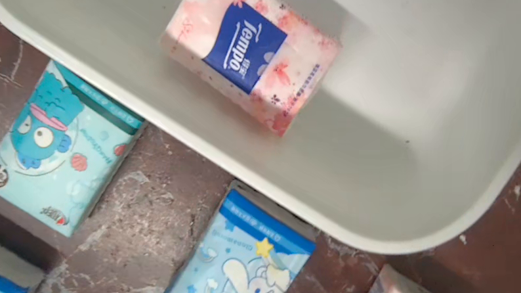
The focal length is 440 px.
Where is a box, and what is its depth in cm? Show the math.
Location: (62, 150)
Edge pixels: (15, 121), (108, 180)
Size in the image = sqrt((108 - 15)^2 + (180 - 121)^2) = 110 px
Physical size: about 5.2 cm
Depth = focal length * physical size / size in the image = 440 * 5.2 / 110 = 20.8 cm
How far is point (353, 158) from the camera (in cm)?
23.5
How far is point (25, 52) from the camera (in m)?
0.24
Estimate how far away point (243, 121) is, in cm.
21.8
